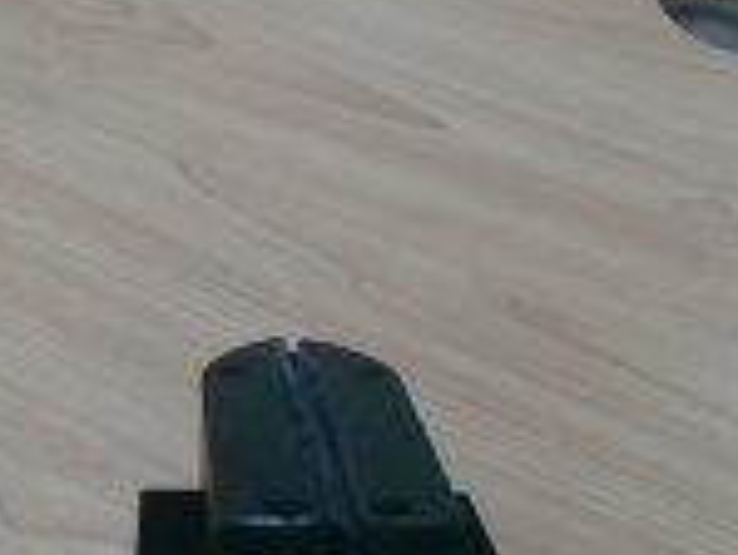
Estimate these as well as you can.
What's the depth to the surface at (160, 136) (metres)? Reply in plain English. The surface at (160, 136) lies at roughly 0.286 m from the camera.
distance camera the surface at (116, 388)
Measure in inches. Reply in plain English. The surface at (116, 388) sits 9.1 in from the camera.
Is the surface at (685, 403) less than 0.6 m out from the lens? Yes
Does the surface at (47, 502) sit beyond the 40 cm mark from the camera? No
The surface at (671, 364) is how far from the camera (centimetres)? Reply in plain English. From where the picture was taken, the surface at (671, 364) is about 26.3 cm away.
